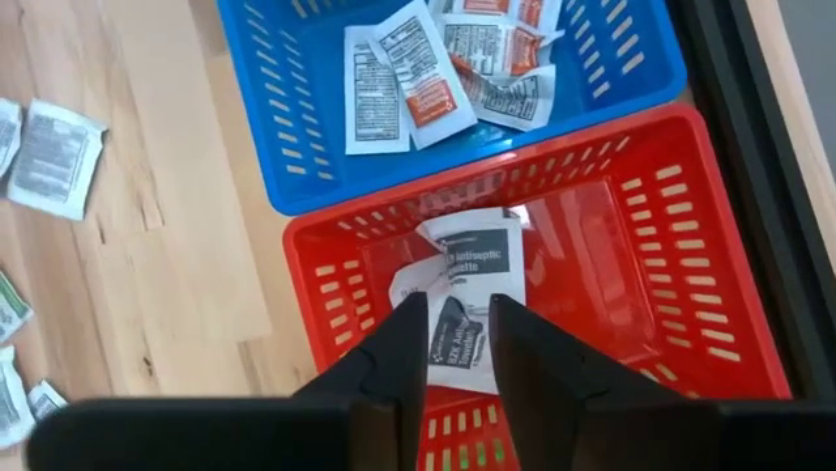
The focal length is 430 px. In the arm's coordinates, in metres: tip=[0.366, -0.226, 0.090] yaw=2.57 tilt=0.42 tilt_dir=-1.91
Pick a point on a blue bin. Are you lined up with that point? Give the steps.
Blue bin: pixel (617, 56)
Spot straight below the gripper: (460, 288)
Gap right in the image ≈ 0.063 m
Gap up in the image ≈ 0.094 m
Image right, in the arm's axes = (cos(yaw), sin(yaw)) = (cos(2.57), sin(2.57)) = (-0.841, 0.541)
Image up, in the arm's axes = (-sin(yaw), cos(yaw)) = (-0.541, -0.841)
Move = gap right × image right + gap up × image up = 0.063 × (-0.841, 0.541) + 0.094 × (-0.541, -0.841) = (-0.104, -0.045) m
Goal = tip + move = (0.366, -0.226) + (-0.104, -0.045) = (0.262, -0.271) m
Distance to move = √((-0.104)² + (-0.045)²) = 0.113 m
Lined up (within 0.02 m)? 0.113 ≥ 0.02, so no
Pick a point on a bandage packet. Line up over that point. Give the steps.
Bandage packet: pixel (54, 169)
Spot straight below the gripper: (460, 288)
Gap right in the image ≈ -0.222 m
Gap up in the image ≈ 0.061 m
Image right, in the arm's axes = (cos(yaw), sin(yaw)) = (cos(2.57), sin(2.57)) = (-0.841, 0.541)
Image up, in the arm's axes = (-sin(yaw), cos(yaw)) = (-0.541, -0.841)
Move = gap right × image right + gap up × image up = -0.222 × (-0.841, 0.541) + 0.061 × (-0.541, -0.841) = (0.154, -0.171) m
Goal = tip + move = (0.366, -0.226) + (0.154, -0.171) = (0.520, -0.397) m
Distance to move = √(0.154² + (-0.171)²) = 0.230 m
Lined up before the move (within 0.02 m)? 0.230 ≥ 0.02, so no
